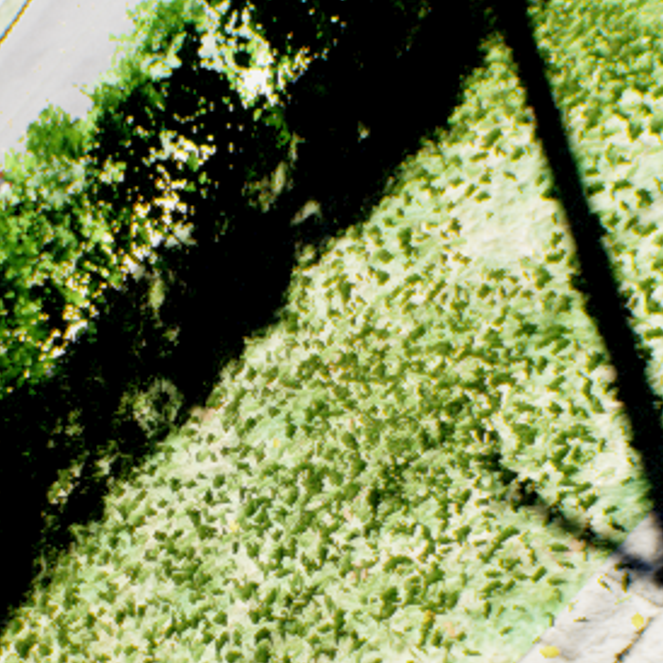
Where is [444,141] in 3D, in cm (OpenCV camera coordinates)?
(88, -149, 711)

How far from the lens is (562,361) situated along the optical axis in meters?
5.01

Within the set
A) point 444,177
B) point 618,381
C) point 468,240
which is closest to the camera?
point 618,381

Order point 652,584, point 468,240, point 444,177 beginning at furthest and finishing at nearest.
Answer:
point 444,177, point 468,240, point 652,584

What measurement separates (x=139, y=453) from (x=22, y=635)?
1823 mm

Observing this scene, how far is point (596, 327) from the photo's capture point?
16.4ft

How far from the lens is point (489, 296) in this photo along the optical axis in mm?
5709

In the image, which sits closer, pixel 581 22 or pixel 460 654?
pixel 460 654

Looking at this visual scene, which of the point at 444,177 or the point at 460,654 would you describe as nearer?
the point at 460,654

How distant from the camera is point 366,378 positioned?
5722 mm

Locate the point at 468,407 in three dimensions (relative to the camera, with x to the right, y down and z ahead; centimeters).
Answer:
(85, 53, 511)

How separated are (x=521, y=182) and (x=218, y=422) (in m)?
2.90

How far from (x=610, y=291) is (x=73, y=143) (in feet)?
14.5

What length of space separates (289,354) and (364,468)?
4.67 feet

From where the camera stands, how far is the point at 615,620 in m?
3.85

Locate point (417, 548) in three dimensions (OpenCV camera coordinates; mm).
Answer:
(516, 1335, 4659)

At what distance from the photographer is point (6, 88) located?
15.8m

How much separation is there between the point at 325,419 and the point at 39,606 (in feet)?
9.53

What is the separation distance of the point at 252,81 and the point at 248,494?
5.65 m

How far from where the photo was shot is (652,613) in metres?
3.80

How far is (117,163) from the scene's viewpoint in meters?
7.13

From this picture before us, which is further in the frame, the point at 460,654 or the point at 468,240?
the point at 468,240

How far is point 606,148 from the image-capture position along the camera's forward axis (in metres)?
6.06
